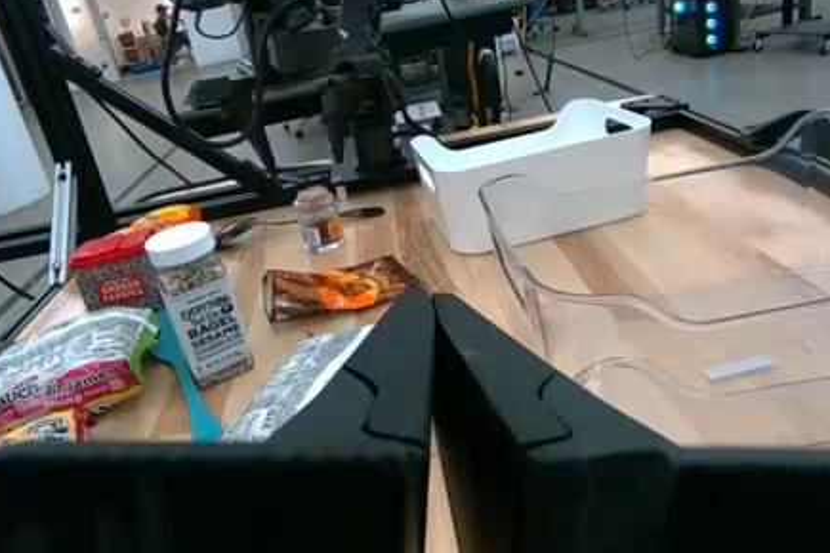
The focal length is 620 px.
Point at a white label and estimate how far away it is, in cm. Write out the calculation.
Pixel: (203, 311)
Endpoints: (178, 339), (240, 318)
Apparent size = √((240 - 178)² + (339 - 318)²) = 65 px
True size ≈ 4.3 cm
Depth = focal length · true size / apparent size = 620 · 4.3 / 65 = 41.0 cm
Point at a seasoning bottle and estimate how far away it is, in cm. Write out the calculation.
Pixel: (189, 269)
Endpoints: (174, 228), (227, 377)
Apparent size = √((227 - 174)² + (377 - 228)²) = 158 px
True size ≈ 11.4 cm
Depth = focal length · true size / apparent size = 620 · 11.4 / 158 = 44.7 cm
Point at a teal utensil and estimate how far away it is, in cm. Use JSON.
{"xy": [207, 428], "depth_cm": 39.1}
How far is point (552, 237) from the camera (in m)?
0.544
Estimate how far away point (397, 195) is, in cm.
72.3
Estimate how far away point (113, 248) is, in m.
0.518
